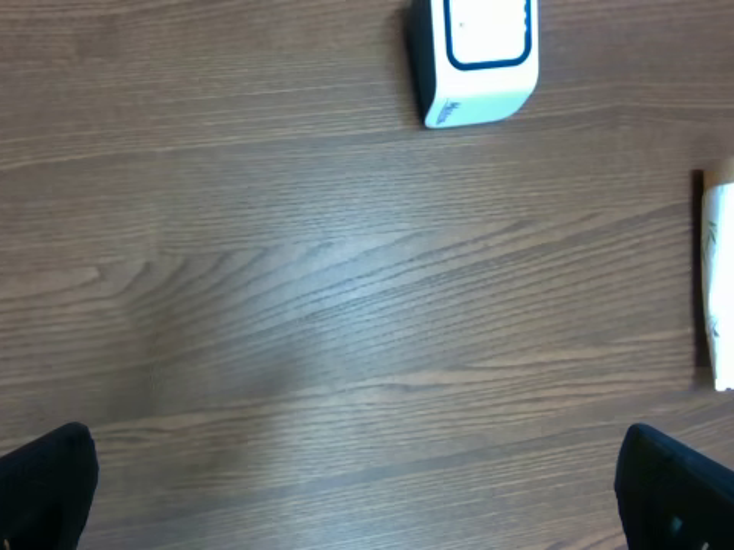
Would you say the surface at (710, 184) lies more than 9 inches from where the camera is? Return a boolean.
true
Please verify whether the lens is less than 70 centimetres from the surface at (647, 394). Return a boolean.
true
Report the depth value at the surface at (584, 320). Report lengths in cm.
45.9 centimetres or so.
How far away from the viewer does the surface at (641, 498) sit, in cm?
About 8.3 centimetres.
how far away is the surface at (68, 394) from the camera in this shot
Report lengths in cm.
Close to 36.9 centimetres.
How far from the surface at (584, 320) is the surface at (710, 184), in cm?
Looks like 17.8 centimetres.
